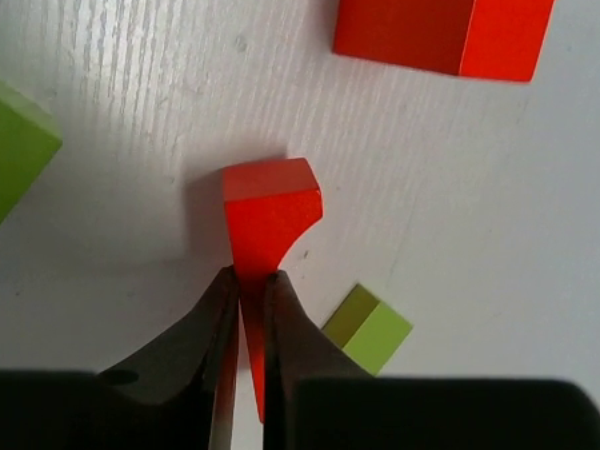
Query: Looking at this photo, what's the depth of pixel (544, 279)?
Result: 25.2cm
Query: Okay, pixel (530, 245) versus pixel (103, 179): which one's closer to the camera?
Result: pixel (103, 179)
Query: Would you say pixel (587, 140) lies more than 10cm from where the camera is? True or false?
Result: true
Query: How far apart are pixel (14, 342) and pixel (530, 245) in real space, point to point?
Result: 20.6cm
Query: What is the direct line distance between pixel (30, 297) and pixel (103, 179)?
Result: 3.7cm
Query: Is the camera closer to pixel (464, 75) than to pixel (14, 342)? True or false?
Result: true
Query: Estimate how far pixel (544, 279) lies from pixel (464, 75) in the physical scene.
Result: 17.0cm
